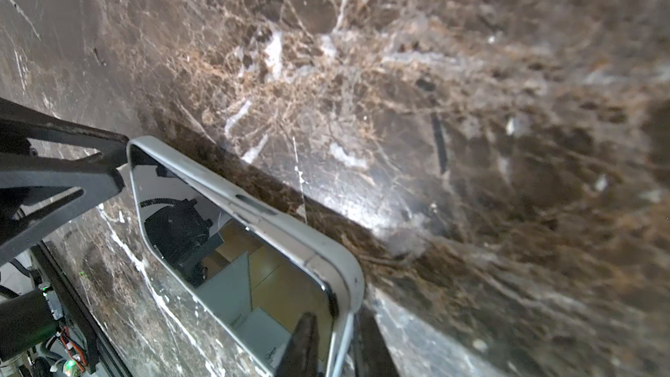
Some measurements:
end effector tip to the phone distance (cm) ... 7
